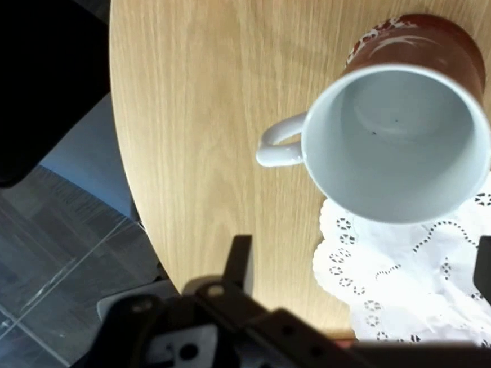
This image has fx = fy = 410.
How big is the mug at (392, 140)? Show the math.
Actual span ≈ 12.7 cm
Opposite edges: (331, 200), (481, 55)
Span in pixels = √((481 - 331)² + (200 - 55)²) = 209 px
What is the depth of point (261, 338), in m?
0.089
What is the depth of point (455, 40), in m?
0.233
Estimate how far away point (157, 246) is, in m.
0.466
